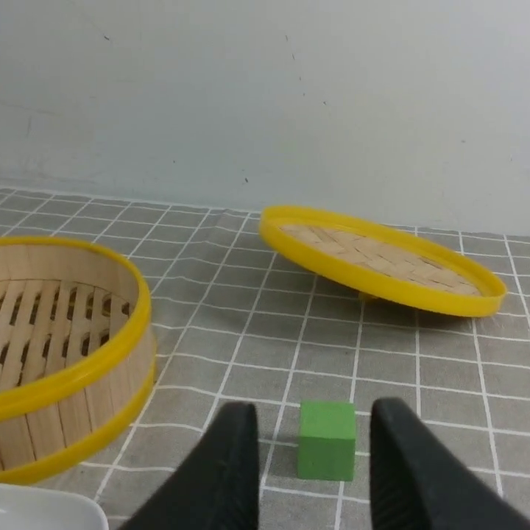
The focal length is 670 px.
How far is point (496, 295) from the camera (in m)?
0.570
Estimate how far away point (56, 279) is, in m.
0.569
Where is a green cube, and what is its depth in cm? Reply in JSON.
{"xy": [326, 417], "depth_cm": 41.5}
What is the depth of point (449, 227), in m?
0.740
